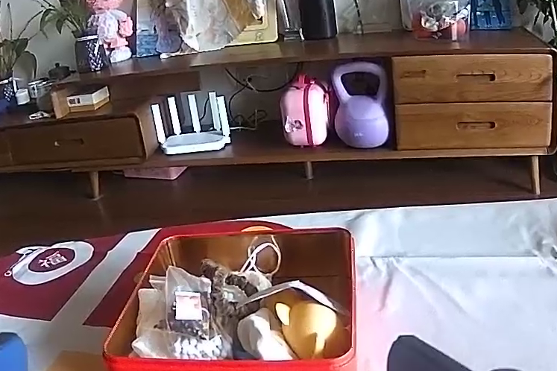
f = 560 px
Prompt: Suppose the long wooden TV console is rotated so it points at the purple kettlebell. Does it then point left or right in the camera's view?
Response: Left.

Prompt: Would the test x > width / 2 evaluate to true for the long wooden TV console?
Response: Yes.

